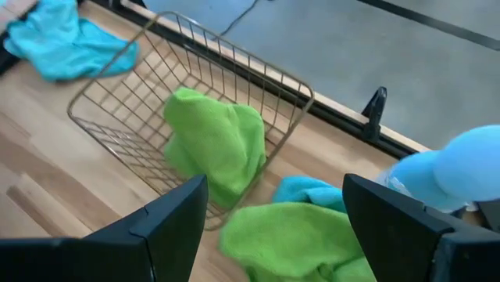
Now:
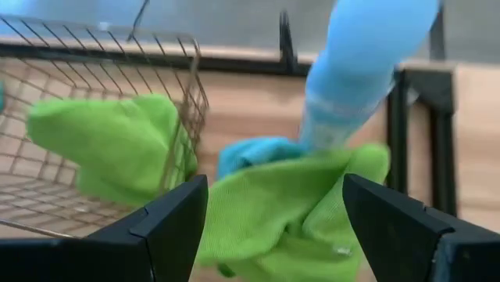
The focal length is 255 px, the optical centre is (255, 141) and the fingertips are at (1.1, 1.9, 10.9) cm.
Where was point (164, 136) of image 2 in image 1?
[247, 146]
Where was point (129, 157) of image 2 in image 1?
[218, 152]
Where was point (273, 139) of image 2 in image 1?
[334, 189]
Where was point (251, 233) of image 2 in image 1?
[290, 256]
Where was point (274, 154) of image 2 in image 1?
[333, 203]
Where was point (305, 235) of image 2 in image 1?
[333, 280]
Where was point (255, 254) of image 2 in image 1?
[285, 275]
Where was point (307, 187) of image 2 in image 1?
[350, 242]
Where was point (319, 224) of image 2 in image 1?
[350, 277]
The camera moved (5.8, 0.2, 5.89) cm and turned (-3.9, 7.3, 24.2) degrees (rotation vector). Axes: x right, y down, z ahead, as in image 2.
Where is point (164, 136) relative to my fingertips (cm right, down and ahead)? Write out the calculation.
Match in image 1: (247, 146)
Lens distortion: small
Without the rotation = (247, 146) rotated by (3.9, -7.3, -24.2) degrees = (214, 139)
Shift in x = 214 − 164 = 50 px
Pixels from centre = 214 − 255 = -41 px
Depth = (focal length × move right − pixels from centre × move ahead) / shift = (255 × 5.8 − (-41) × 5.89) / 50 = (1479 − (-241.49)) / 50 = 1720.49 / 50 = 34.4 cm
Right of the camera = (x − centre x) × depth / focal length = (164 − 255) × 34.4 / 255 = -12.3 cm
Down from the camera = (y − centre y) × depth / focal length = (136 − 141) × 34.4 / 255 = -0.7 cm
Offset = (right, down, depth) − fingertips = (-12.3, -0.7, 34.4) − (1.1, 1.9, 10.9) = (-13.4, -2.6, 23.5) cm
Between the fingers? no
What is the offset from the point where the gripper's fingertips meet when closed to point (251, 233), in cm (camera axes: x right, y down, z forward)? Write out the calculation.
Match in image 1: (290, 256)
Lens distortion: small
Without the rotation = (290, 256) rotated by (3.9, -7.3, -24.2) degrees = (296, 218)
Shift in x = 296 − 251 = 45 px
Pixels from centre = 296 − 255 = 41 px
Depth = (focal length × move right − pixels from centre × move ahead) / shift = (255 × 5.8 − 41 × 5.89) / 45 = (1479 − 241.49) / 45 = 1237.51 / 45 = 27.5 cm
Right of the camera = (x − centre x) × depth / focal length = (251 − 255) × 27.5 / 255 = -0.4 cm
Down from the camera = (y − centre y) × depth / focal length = (233 − 141) × 27.5 / 255 = 9.9 cm
Offset = (right, down, depth) − fingertips = (-0.4, 9.9, 27.5) − (1.1, 1.9, 10.9) = (-1.5, 8.0, 16.6) cm
Between the fingers? no
